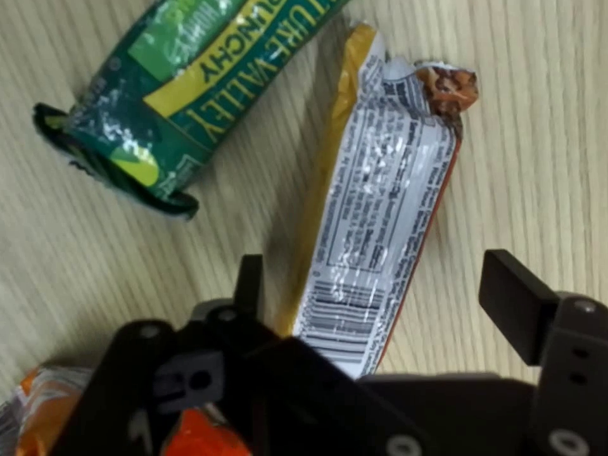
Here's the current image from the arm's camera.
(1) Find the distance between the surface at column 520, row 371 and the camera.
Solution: Approximately 8.7 inches
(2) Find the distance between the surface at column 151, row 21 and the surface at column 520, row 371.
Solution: Approximately 8.3 inches
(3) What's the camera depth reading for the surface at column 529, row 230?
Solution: Approximately 7.5 inches
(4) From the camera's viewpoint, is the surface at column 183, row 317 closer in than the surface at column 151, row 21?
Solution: No
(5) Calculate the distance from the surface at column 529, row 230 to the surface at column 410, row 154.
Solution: Approximately 3.1 inches
